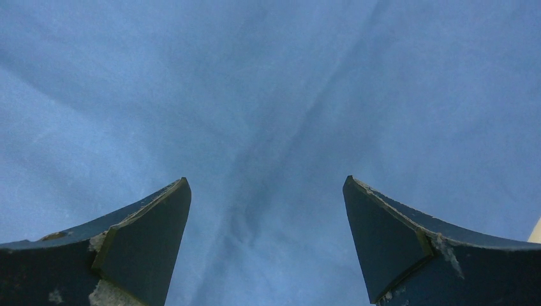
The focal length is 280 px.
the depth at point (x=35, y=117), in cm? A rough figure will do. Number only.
18

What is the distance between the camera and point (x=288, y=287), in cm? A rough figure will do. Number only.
23

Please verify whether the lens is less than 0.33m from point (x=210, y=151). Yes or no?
Yes

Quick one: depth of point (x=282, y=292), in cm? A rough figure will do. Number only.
23

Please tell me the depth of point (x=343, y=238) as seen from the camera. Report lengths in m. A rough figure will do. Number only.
0.23

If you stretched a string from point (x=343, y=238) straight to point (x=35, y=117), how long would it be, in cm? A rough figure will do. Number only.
25

